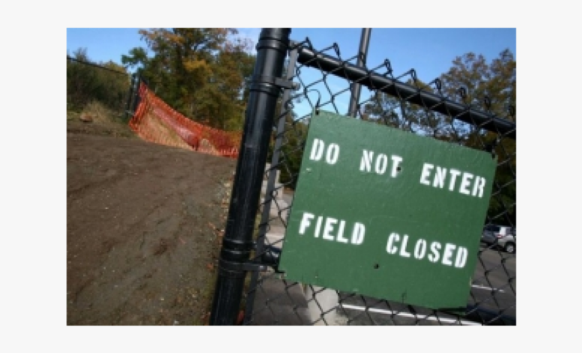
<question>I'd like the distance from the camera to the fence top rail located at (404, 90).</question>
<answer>Roughly 4.4 feet.</answer>
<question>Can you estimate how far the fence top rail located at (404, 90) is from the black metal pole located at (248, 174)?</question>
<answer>roughly 2.0 feet</answer>
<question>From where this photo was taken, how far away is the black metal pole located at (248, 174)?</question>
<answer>It's about 3.8 feet away.</answer>
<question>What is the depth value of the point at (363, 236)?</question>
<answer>Its depth is about 4.0 feet.</answer>
